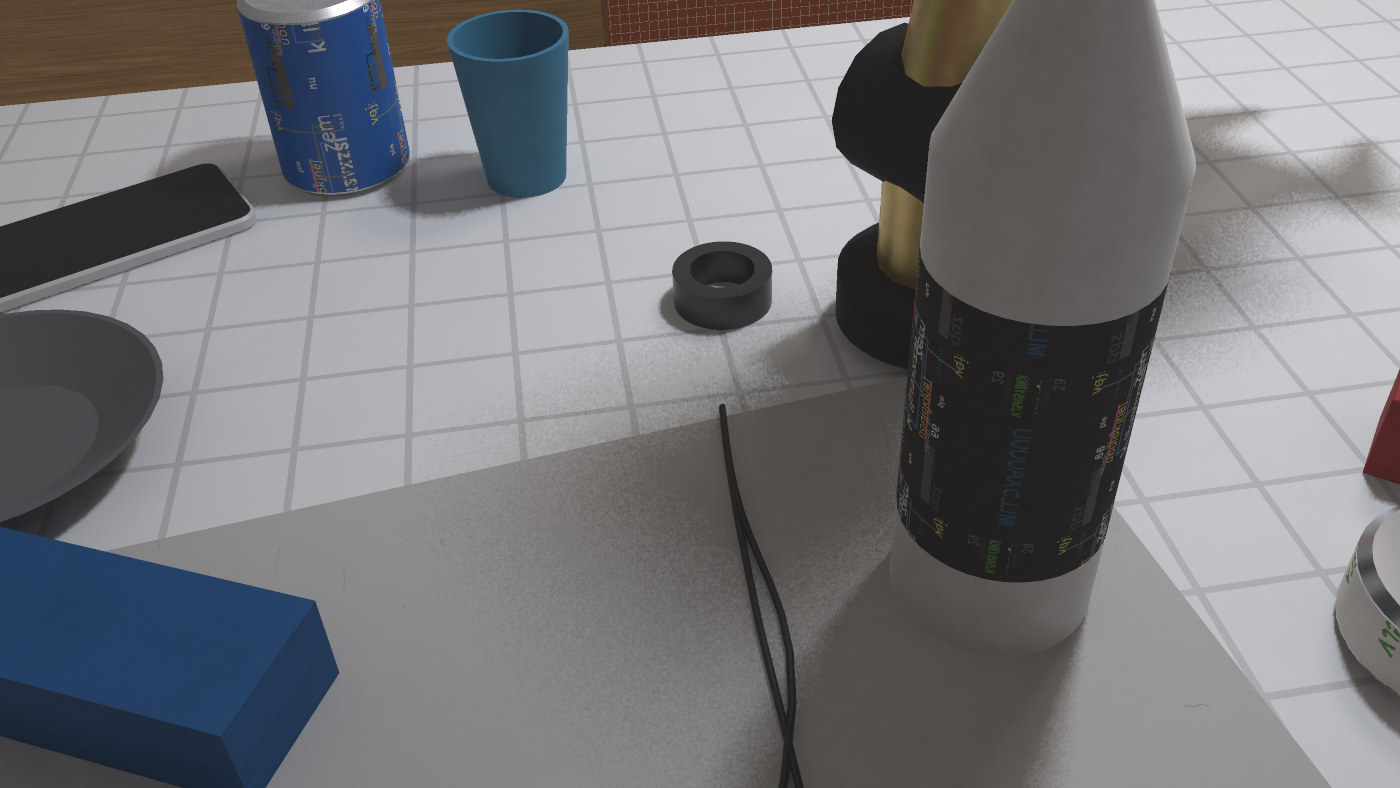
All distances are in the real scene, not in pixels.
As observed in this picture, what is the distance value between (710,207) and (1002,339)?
0.355 metres

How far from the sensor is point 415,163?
762 millimetres

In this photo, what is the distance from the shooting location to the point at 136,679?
0.422 metres

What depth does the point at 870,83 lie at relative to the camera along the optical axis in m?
0.547

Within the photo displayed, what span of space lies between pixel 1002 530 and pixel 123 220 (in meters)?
0.522

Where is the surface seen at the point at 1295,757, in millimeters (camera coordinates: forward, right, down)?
(432, 200, 122)

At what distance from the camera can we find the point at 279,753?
1.443 ft

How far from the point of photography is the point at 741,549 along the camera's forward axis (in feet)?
1.669

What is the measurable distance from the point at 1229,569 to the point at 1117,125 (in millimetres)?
230

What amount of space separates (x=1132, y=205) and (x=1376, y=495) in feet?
0.843

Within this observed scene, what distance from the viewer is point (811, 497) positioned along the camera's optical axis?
0.534 m

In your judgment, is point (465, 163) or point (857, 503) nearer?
point (857, 503)

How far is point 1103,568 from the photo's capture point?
0.499m

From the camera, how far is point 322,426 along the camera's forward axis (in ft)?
1.906

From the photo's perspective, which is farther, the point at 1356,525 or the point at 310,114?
the point at 310,114

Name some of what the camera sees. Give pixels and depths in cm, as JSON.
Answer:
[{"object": "cup", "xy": [515, 97], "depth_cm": 68.1}]

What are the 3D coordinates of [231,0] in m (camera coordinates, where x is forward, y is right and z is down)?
(2.769, -1.009, -0.847)

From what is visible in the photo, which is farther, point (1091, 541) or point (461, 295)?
point (461, 295)
